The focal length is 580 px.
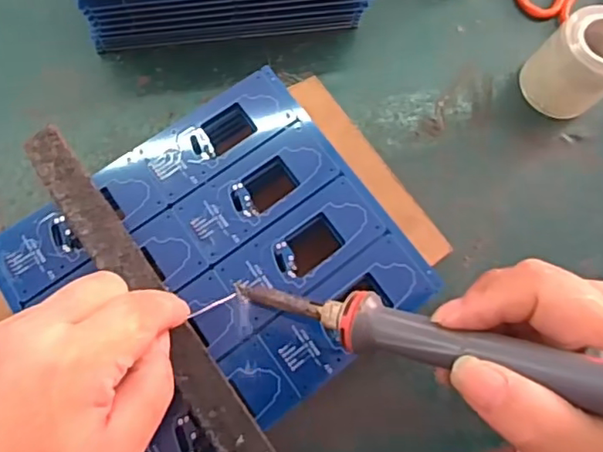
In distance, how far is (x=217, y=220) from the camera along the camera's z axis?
31.9 centimetres

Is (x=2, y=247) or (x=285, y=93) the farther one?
(x=285, y=93)

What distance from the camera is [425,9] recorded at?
0.423 m

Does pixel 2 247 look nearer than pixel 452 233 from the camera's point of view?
Yes

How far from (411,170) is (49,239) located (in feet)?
0.764

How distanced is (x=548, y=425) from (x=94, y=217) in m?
0.221

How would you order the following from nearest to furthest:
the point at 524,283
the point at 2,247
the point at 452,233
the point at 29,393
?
1. the point at 29,393
2. the point at 524,283
3. the point at 2,247
4. the point at 452,233

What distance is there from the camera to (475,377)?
22.7 cm

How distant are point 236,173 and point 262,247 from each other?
0.148 feet

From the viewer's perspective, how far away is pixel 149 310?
24.3 centimetres

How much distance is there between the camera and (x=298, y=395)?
0.307 meters

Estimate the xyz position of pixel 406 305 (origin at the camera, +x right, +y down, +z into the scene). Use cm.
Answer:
(5.5, 4.0, 32.1)

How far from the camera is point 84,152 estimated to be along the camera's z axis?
14.32 inches

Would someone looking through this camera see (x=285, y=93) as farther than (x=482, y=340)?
Yes

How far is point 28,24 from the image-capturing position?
39.0cm

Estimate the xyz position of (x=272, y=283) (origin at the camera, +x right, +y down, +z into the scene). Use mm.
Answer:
(-16, 29, 315)

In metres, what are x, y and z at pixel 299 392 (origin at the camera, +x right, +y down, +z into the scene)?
(-0.002, 0.082, 0.307)

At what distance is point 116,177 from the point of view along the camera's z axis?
0.317 m

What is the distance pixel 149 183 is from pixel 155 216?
0.020 meters

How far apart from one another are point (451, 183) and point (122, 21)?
9.65 inches

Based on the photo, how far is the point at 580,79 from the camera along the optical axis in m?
0.367

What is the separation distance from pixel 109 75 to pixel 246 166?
0.464ft

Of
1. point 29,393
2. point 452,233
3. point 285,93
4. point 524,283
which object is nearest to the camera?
point 29,393
